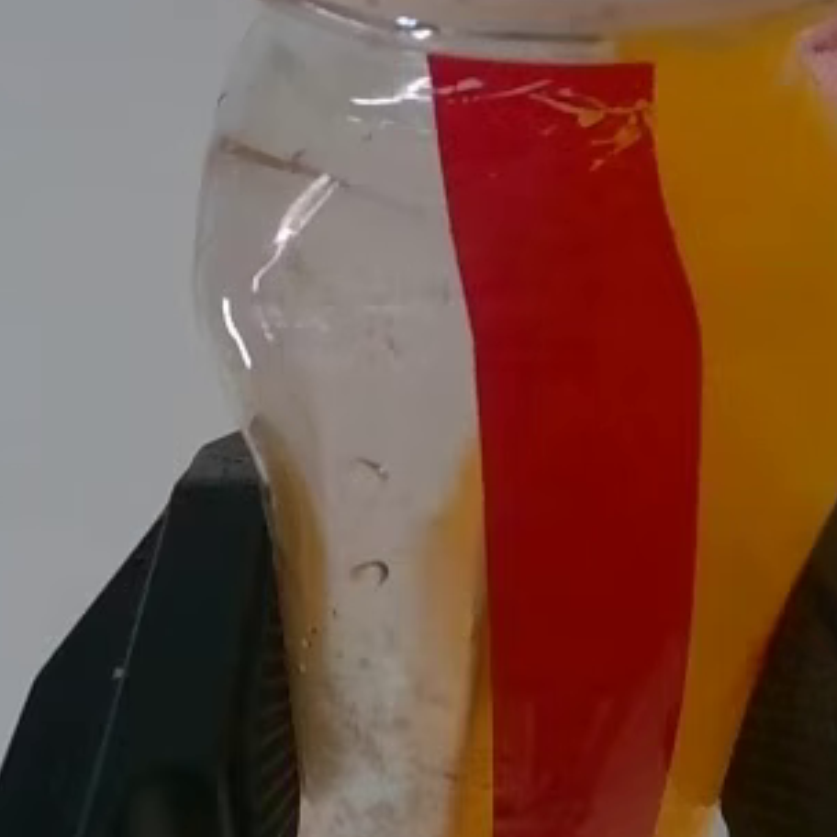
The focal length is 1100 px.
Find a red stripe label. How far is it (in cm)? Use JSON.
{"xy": [568, 775], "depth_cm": 7.1}
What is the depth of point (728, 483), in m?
0.064
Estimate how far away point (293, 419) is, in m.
0.071
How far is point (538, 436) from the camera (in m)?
0.062
